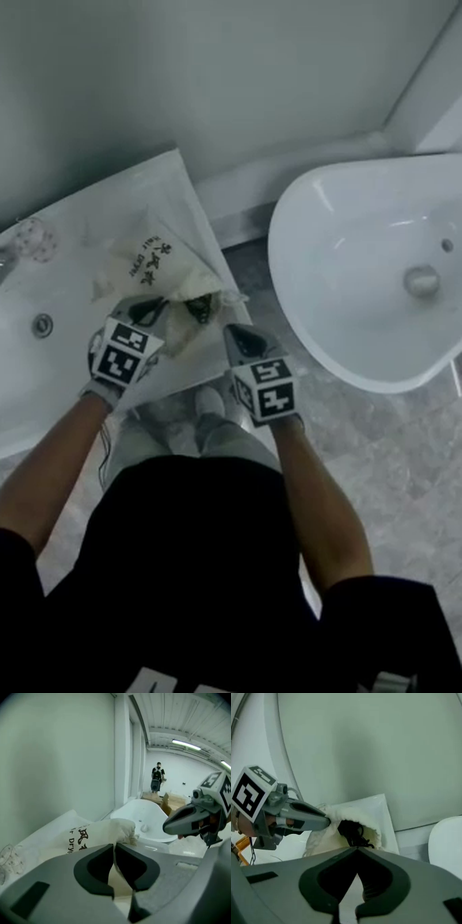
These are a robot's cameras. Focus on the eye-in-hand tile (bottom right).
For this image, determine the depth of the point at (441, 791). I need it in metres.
0.455m
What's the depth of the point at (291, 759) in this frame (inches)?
29.1in
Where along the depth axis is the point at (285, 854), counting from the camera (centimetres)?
59.3cm
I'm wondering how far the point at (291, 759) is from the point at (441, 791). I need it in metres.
1.299m
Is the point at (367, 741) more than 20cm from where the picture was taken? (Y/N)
Y
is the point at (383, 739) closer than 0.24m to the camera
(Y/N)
N
